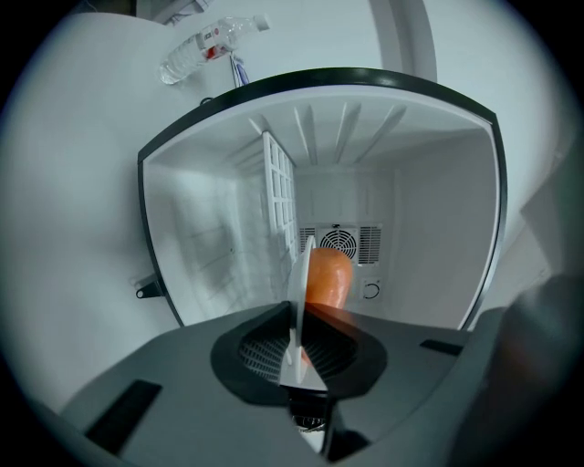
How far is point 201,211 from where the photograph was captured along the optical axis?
0.218 m

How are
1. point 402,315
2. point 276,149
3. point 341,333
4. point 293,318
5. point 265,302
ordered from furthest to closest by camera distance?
point 265,302 → point 402,315 → point 276,149 → point 293,318 → point 341,333

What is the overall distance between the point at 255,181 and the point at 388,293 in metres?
0.420

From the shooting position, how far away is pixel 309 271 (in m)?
0.111

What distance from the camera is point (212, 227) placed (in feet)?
0.802

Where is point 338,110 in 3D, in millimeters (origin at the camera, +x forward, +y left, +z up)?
(84, -35, 96)

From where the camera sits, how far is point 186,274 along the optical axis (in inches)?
7.08

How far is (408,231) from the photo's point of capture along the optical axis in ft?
0.719

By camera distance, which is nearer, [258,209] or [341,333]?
[341,333]

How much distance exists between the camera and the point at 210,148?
0.122 meters

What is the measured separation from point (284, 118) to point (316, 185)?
199 mm

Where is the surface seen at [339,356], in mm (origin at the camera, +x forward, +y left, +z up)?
(58, -25, -69)

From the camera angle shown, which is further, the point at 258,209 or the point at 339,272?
the point at 258,209

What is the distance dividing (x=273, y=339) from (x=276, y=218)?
0.114 metres

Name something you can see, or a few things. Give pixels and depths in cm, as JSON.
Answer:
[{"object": "plate", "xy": [297, 296], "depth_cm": 10.1}, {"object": "sausage", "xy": [328, 276], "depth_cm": 10.8}]

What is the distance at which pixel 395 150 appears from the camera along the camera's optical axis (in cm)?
15.2

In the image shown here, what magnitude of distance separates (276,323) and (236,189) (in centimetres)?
30.6

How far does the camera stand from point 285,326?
0.096 meters
